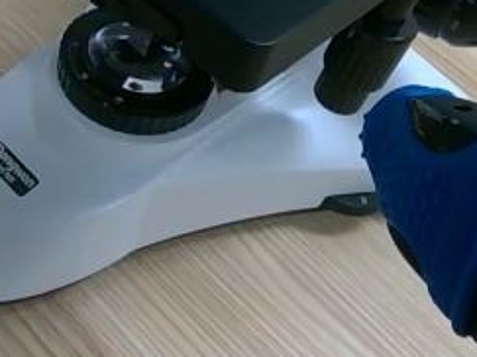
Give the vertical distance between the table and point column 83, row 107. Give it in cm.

7.9 cm.

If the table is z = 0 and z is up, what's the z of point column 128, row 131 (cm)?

7.7 cm.

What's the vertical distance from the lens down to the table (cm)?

30.5 cm.

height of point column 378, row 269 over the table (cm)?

0.0 cm.

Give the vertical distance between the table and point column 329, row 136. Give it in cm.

5.8 cm.

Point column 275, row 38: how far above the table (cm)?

18.7 cm.

